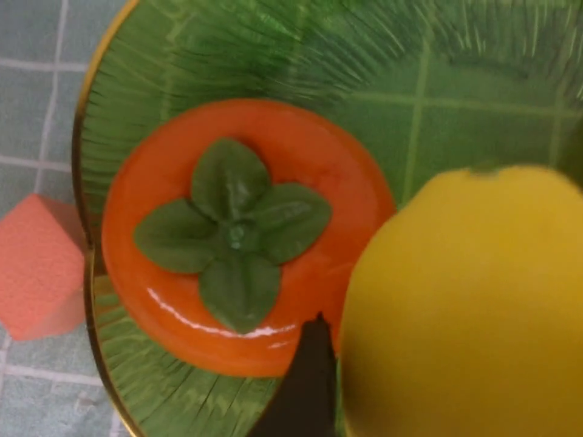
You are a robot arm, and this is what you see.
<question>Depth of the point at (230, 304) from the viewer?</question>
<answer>5.8 inches</answer>
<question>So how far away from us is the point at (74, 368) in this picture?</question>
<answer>8.7 inches</answer>
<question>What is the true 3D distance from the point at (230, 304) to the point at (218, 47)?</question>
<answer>4.4 inches</answer>
